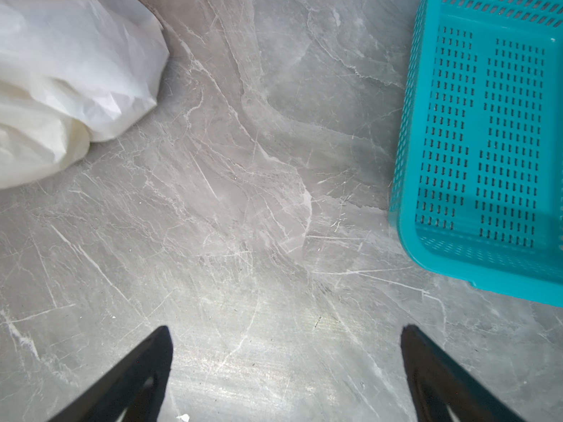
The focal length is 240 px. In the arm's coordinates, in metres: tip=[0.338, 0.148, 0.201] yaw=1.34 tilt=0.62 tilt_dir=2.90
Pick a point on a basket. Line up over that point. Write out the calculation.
Basket: at (545, 290)
Where the gripper would land: (283, 271)
Offset right in the picture ≈ 0.199 m
Offset up in the picture ≈ -0.002 m
Picture right, in the arm's axes = (cos(yaw), sin(yaw)) = (cos(1.34), sin(1.34)) = (0.229, 0.973)
Picture up, in the arm's axes = (-sin(yaw), cos(yaw)) = (-0.973, 0.229)
Move = offset right × picture right + offset up × picture up = 0.199 × (0.229, 0.973) + (-0.002) × (-0.973, 0.229) = (0.048, 0.193) m
Target = tip + move = (0.338, 0.148) + (0.048, 0.193) = (0.386, 0.341) m
Length of the move = √(0.048² + 0.193²) = 0.199 m
Lined up to begin with (within 0.02 m)? 0.199 ≥ 0.02, so no
